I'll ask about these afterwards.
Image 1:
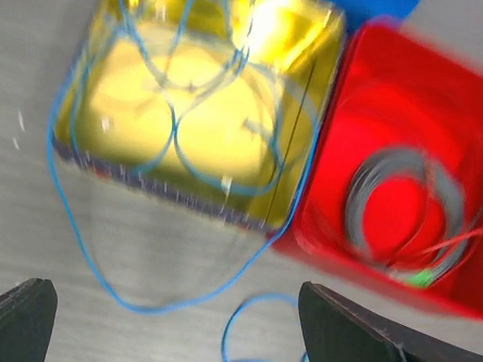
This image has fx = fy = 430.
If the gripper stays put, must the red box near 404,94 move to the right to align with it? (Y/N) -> N
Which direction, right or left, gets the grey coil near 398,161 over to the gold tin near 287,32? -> Left
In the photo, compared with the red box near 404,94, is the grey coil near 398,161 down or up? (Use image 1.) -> Down
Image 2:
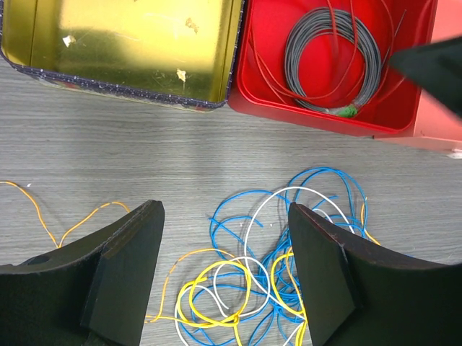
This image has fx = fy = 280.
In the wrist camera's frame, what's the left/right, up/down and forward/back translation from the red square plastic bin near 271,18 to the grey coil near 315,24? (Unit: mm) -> Right: 47 mm; down: 4 mm; forward: 6 mm
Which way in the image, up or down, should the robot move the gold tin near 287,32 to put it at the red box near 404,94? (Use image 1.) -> Down
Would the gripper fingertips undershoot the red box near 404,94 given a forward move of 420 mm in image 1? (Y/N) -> N
